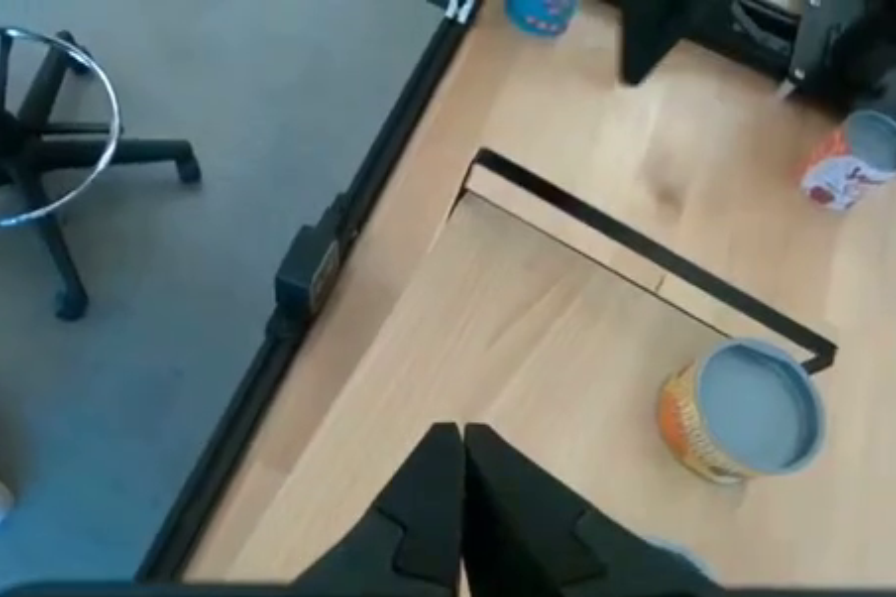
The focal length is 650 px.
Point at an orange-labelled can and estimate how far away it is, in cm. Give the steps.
Pixel: (744, 413)
Endpoints: (658, 425), (818, 395)
Size in the image = √((818 − 658)² + (425 − 395)²) = 163 px
True size ≈ 7.3 cm
Depth = focal length × true size / size in the image = 650 × 7.3 / 163 = 29.1 cm
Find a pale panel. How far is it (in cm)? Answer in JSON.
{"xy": [571, 318], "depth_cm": 33.1}
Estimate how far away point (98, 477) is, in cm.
108.2
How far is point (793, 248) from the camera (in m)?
0.561
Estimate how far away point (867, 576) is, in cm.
46.2
